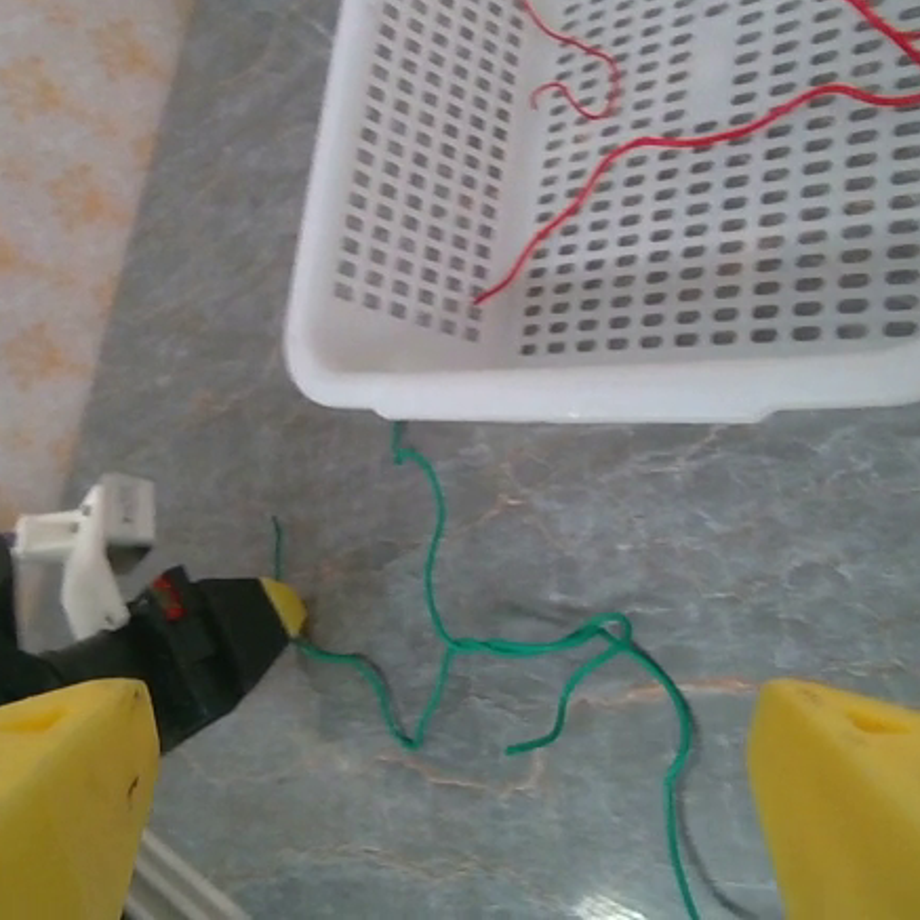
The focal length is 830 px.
1. fingertips—the white basket @ <853, 257> distance? Answer in a sentence.
The straight-line distance between the gripper tips and the white basket @ <853, 257> is 276 millimeters.
